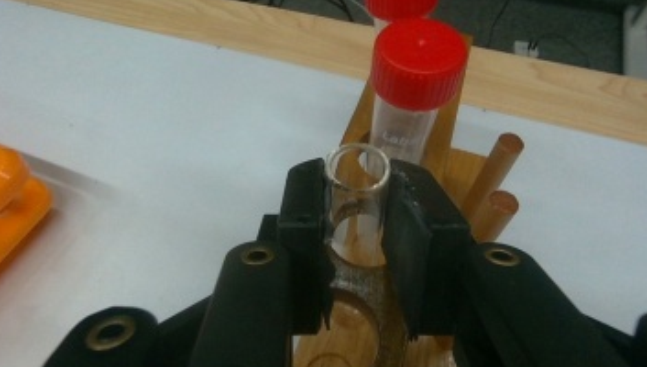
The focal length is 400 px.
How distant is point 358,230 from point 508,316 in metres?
0.040

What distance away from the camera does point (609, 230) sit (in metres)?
0.208

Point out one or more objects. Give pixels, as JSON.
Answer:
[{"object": "uncapped clear tube", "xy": [360, 195]}]

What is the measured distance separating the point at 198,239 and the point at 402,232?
5.95 inches

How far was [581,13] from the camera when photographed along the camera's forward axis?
56.22 inches

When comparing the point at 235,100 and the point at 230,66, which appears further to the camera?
the point at 230,66

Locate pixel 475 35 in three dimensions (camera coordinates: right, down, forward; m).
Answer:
(0.522, -0.507, 1.361)

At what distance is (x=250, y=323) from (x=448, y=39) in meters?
0.072

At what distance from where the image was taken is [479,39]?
134.8cm

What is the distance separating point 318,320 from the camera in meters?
0.082

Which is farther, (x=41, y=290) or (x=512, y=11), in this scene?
(x=512, y=11)

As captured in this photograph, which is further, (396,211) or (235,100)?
(235,100)

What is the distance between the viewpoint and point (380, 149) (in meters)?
0.095

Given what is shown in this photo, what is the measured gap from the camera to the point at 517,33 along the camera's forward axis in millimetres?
1363

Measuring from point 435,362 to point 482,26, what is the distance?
1472 mm

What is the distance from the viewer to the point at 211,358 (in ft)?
0.159

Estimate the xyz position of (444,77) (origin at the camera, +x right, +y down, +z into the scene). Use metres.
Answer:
(0.026, -0.023, 0.085)

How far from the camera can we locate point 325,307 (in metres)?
0.083
